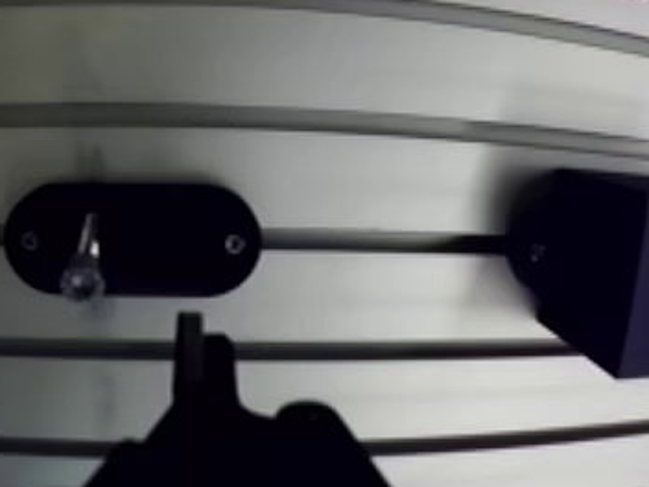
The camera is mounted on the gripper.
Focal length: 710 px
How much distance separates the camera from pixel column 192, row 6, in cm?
26.8 cm.
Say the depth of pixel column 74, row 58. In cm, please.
26.3 cm.
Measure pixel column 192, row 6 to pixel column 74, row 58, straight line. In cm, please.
5.2 cm.
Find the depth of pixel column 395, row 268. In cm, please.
31.1 cm.
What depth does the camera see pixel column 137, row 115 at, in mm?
280 mm.
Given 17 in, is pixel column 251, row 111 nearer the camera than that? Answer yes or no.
Yes.
